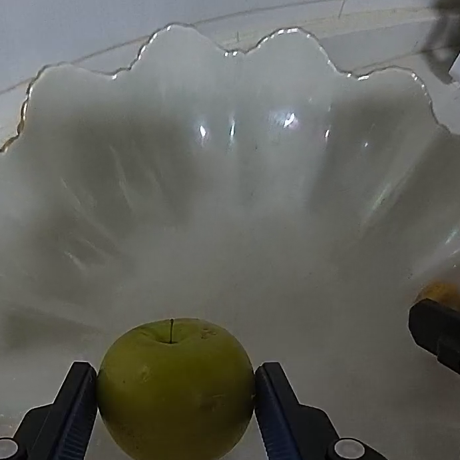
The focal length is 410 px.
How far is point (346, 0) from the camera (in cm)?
22.5
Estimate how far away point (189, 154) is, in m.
0.19
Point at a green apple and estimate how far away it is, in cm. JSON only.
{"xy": [174, 390], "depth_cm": 10.2}
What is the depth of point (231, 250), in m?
0.20
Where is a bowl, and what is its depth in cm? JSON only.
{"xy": [281, 198], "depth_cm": 20.5}
